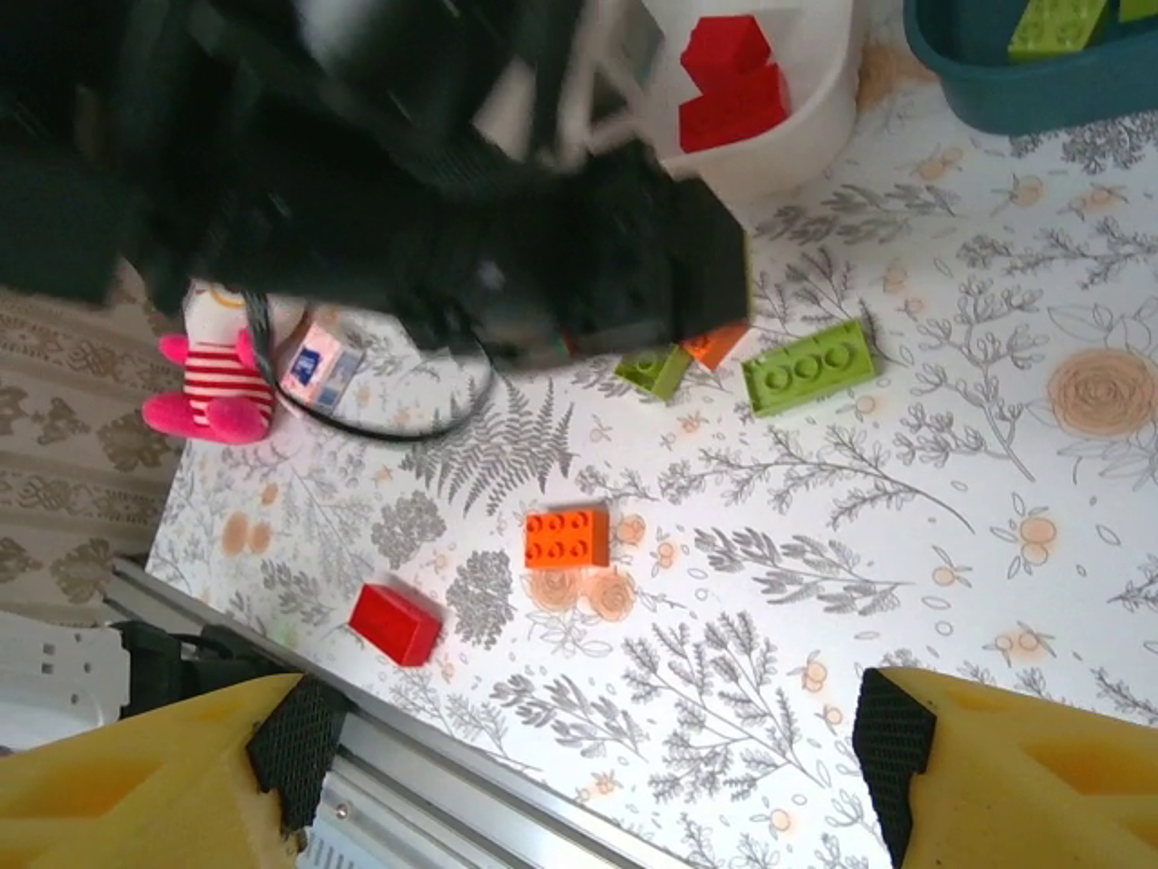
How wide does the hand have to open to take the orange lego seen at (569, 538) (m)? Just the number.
0.032

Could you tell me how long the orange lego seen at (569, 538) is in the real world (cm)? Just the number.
4.9

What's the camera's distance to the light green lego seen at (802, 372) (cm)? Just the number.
36.7

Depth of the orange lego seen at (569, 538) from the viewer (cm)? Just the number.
40.9

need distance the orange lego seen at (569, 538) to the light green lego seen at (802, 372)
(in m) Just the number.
0.159

